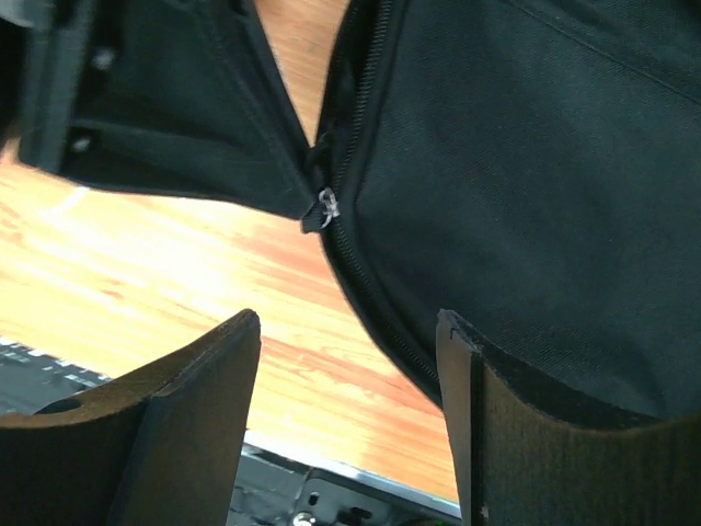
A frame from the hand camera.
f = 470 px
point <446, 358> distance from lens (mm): 127
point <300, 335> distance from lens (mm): 314
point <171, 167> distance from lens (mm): 146
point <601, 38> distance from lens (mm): 197
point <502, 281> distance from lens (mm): 214
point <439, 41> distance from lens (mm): 196
